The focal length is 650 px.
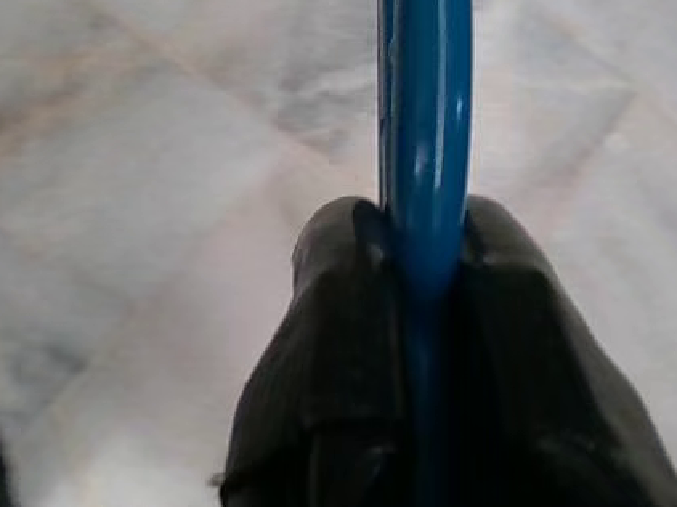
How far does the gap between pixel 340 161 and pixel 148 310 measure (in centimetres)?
24.4

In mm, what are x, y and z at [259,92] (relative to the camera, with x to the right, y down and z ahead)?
(-80, -162, 655)

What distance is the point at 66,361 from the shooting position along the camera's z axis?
633 mm

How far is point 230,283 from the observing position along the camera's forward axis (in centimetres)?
64.7

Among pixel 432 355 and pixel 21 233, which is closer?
pixel 432 355

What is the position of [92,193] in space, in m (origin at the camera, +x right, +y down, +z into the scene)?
(-0.244, -0.060, 0.640)

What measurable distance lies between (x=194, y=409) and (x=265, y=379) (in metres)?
0.609

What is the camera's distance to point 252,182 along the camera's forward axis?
25.74 inches

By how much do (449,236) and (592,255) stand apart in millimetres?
660

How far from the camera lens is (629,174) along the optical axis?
682mm

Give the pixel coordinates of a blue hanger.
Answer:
(425, 36)

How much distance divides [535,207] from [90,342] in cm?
47.0

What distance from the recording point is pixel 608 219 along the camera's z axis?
0.682m

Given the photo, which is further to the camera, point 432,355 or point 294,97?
point 294,97

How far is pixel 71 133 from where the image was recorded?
0.642 m

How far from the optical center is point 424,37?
7.0cm

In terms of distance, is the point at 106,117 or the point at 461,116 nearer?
the point at 461,116

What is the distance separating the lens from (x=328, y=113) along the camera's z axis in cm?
66.0
